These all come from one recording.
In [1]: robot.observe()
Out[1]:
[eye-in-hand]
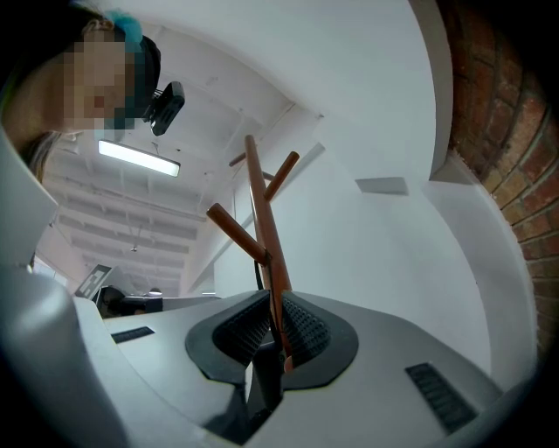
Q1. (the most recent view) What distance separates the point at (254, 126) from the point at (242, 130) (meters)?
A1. about 0.16 meters

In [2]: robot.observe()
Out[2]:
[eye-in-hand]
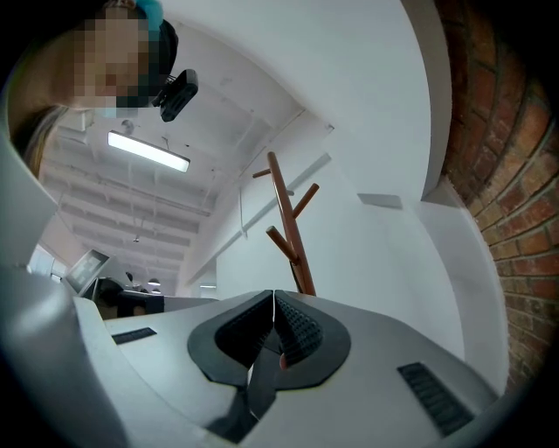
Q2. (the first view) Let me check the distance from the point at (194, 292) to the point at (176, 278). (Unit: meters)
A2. about 1.77 meters

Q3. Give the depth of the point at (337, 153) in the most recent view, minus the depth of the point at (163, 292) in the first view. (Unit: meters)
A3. -3.16 meters

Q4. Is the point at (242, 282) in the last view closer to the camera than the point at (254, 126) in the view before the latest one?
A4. yes

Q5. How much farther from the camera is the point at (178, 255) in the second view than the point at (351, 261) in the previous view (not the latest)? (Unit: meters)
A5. 3.37 meters

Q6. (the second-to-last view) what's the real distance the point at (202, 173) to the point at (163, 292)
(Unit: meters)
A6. about 5.30 meters

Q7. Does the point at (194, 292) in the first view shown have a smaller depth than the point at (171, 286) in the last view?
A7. yes

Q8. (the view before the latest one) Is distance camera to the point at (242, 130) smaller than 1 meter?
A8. no

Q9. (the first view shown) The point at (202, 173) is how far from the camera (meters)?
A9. about 2.00 meters

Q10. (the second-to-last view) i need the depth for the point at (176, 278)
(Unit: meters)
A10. about 4.22 meters

